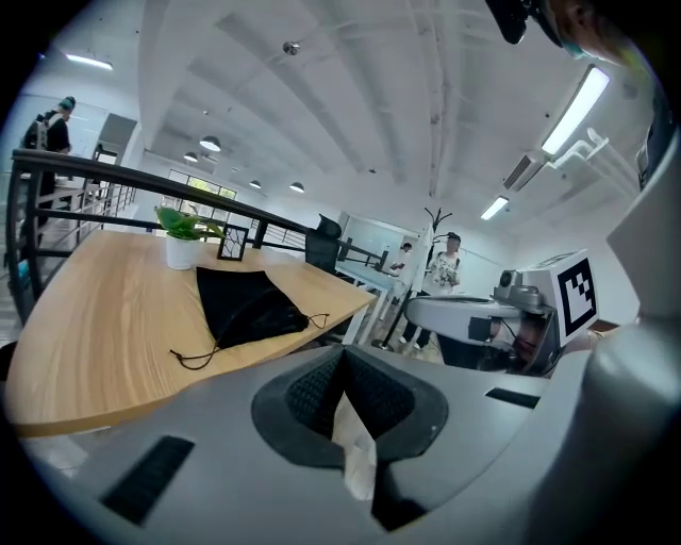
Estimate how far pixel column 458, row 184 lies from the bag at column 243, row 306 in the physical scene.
5.02m

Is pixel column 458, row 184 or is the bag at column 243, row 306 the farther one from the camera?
pixel column 458, row 184

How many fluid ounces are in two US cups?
There are 16 fluid ounces in two US cups.

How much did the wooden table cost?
I can't tell what the table cost from a photo.

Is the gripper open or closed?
The gripper looks open, with a gap between its dark fingers.

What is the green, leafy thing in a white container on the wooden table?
A potted plant

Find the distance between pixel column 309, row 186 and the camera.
5.99m

